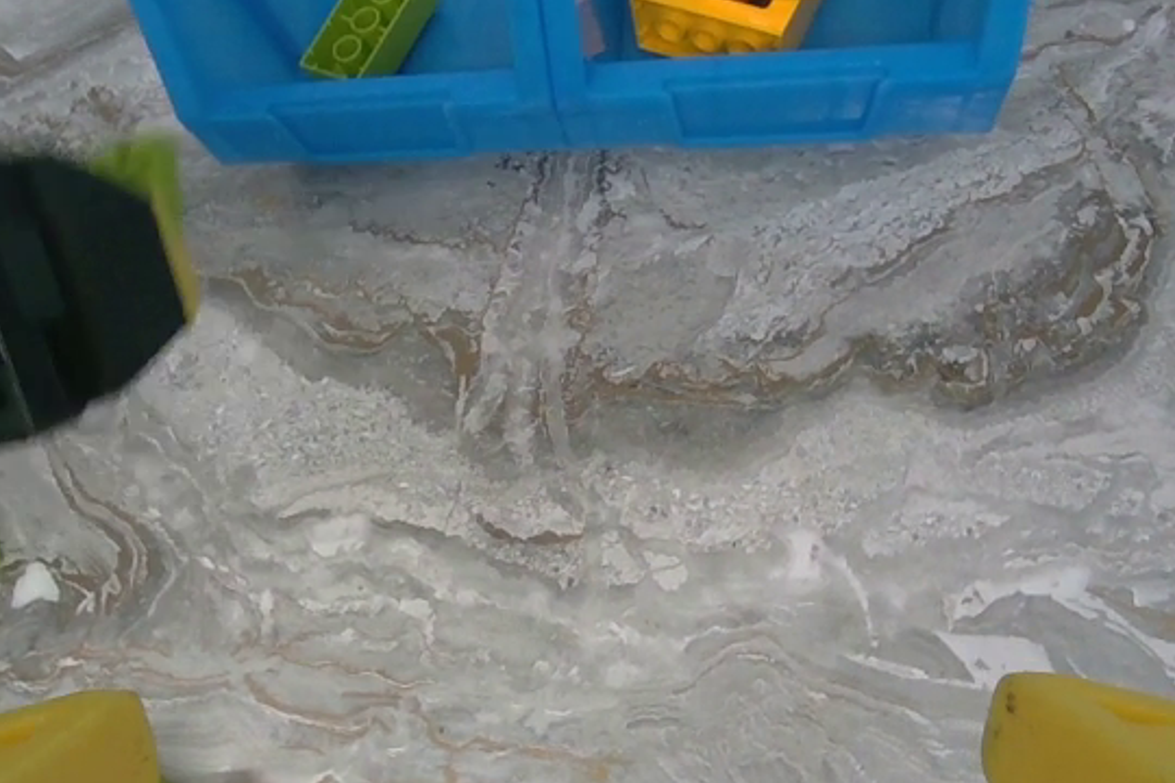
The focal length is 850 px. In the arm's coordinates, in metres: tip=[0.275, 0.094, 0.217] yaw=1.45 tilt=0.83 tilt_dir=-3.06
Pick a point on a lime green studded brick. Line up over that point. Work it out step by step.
Lime green studded brick: pixel (386, 7)
Spot straight below the gripper: (704, 724)
Offset right in the picture ≈ -0.114 m
Offset up in the picture ≈ 0.298 m
Picture right, in the arm's axes = (cos(yaw), sin(yaw)) = (cos(1.45), sin(1.45)) = (0.121, 0.993)
Picture up, in the arm's axes = (-sin(yaw), cos(yaw)) = (-0.993, 0.121)
Move = offset right × picture right + offset up × picture up = -0.114 × (0.121, 0.993) + 0.298 × (-0.993, 0.121) = (-0.310, -0.077) m
Goal = tip + move = (0.275, 0.094) + (-0.310, -0.077) = (-0.035, 0.017) m
Distance to move = √((-0.310)² + (-0.077)²) = 0.319 m
Lined up to begin with (within 0.02 m)? 0.319 ≥ 0.02, so no
